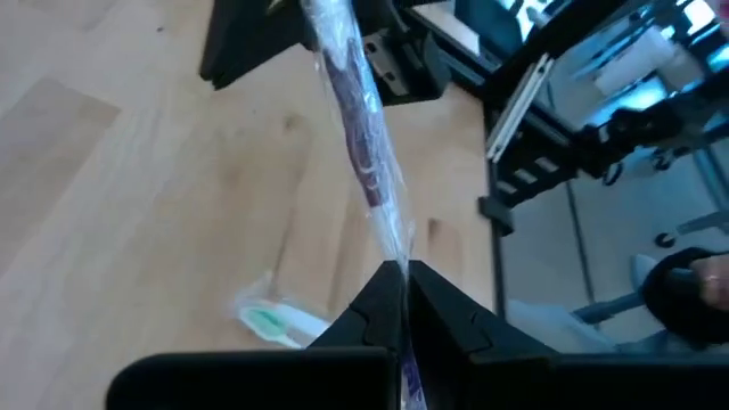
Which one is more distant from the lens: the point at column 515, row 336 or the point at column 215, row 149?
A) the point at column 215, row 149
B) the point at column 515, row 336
A
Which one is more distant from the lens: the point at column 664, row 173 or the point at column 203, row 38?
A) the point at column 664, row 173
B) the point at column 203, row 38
A
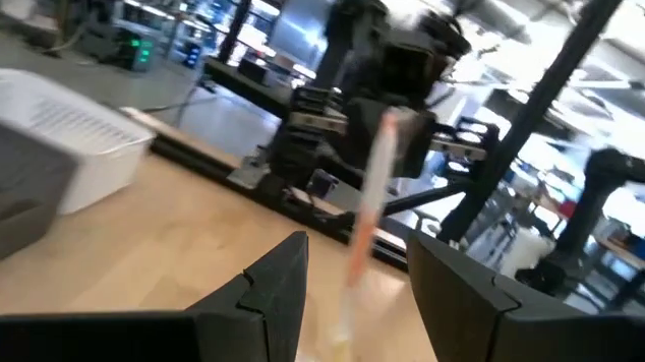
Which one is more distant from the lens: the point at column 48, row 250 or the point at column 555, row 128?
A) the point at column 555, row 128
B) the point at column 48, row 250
A
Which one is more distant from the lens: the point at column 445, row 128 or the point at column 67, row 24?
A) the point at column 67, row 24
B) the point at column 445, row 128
A
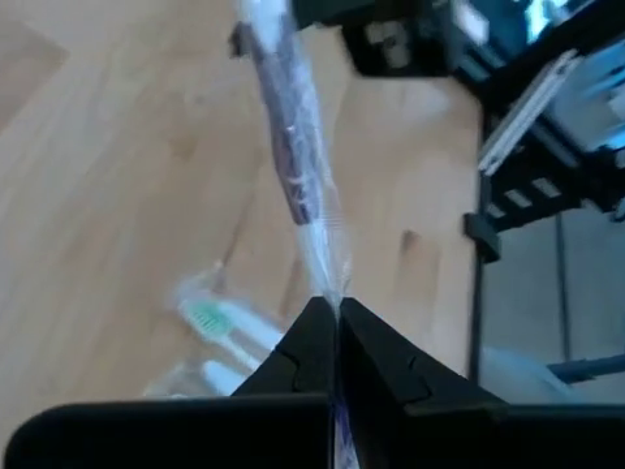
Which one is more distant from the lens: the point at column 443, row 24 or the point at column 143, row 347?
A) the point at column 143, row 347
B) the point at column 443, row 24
A
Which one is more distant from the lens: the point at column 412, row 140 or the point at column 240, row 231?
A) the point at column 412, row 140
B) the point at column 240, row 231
A
